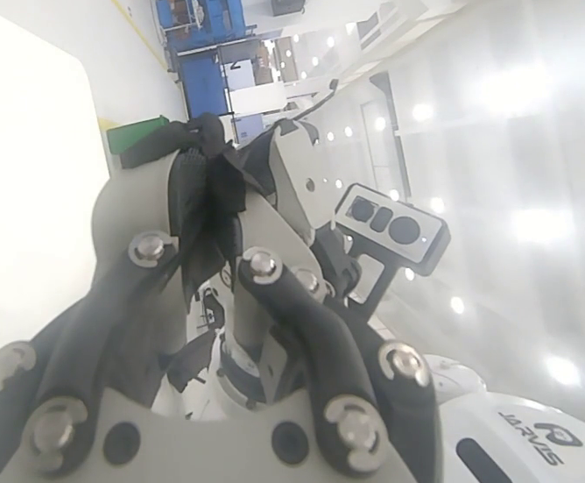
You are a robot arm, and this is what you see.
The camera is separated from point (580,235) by 4.80 metres.
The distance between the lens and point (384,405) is 0.08 metres.
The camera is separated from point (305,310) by 0.09 metres.
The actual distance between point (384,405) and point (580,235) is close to 5.53 metres.
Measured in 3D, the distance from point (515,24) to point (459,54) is 0.81 metres.
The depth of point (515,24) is 4.65 metres.
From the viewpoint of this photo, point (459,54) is 5.39 metres away.
